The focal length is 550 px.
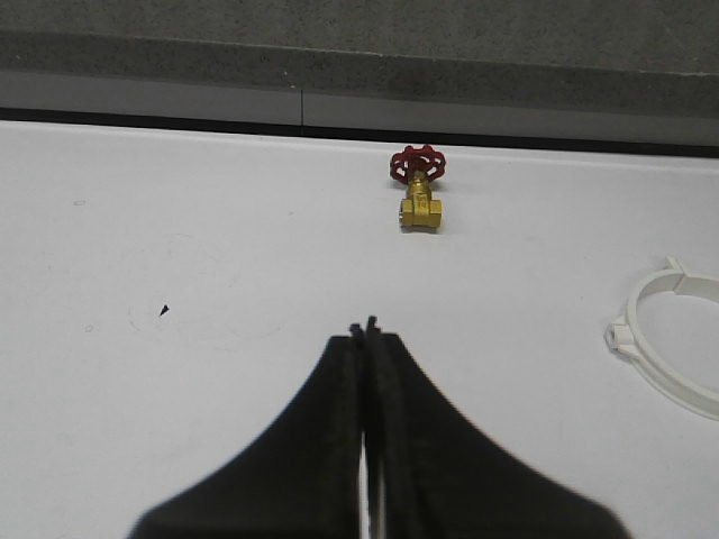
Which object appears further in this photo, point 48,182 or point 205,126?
point 205,126

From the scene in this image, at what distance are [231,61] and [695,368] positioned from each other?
457 mm

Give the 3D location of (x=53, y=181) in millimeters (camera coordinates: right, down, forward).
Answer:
(-276, -57, 499)

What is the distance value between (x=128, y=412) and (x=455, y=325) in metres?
0.232

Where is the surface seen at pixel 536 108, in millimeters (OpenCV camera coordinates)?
(173, -134, 545)

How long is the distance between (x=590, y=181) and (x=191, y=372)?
411 millimetres

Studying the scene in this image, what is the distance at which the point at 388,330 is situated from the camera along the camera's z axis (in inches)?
16.13

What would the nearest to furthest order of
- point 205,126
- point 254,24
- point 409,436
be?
point 409,436 < point 254,24 < point 205,126

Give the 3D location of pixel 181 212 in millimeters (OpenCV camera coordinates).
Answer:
(-156, -28, 481)

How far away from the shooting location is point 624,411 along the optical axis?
0.373 metres

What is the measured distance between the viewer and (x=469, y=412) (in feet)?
1.202

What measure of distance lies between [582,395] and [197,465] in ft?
0.839

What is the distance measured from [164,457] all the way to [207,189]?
249mm

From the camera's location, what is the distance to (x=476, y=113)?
1.811 ft

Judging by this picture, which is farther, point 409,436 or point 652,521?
point 652,521

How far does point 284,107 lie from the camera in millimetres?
552

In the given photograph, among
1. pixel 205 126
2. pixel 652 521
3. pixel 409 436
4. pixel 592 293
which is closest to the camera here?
pixel 409 436

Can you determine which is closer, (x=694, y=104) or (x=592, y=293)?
(x=592, y=293)

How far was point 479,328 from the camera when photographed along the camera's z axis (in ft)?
1.362

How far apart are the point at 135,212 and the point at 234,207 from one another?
0.272 ft

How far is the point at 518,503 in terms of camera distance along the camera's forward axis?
0.202 feet

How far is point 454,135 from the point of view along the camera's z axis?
0.575 m

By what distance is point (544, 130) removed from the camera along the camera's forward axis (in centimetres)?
56.7
